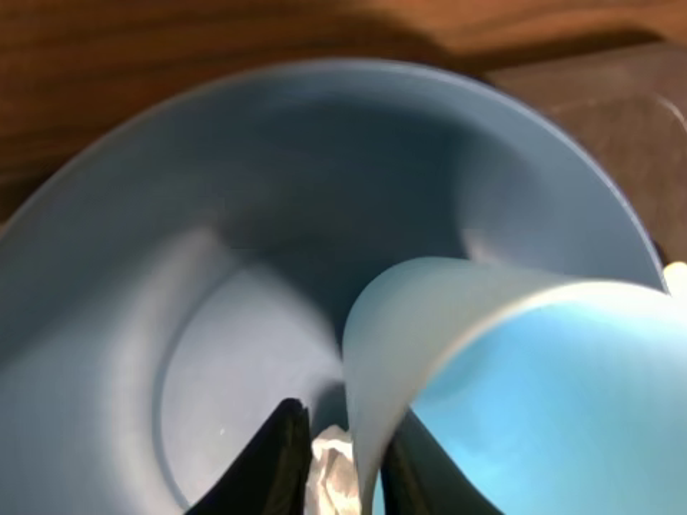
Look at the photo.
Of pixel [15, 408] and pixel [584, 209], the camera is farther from pixel [584, 209].
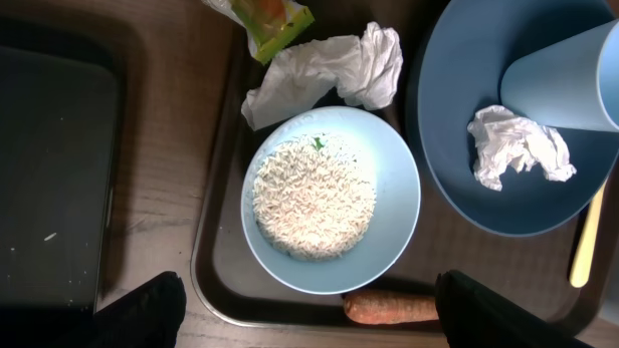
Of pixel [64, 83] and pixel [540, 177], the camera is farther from pixel [540, 177].
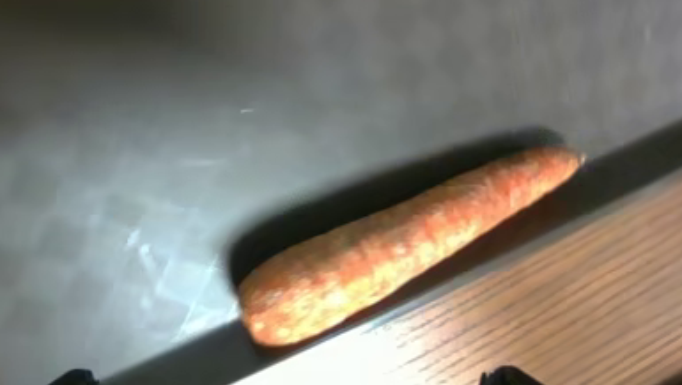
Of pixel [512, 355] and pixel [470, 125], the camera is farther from pixel [512, 355].
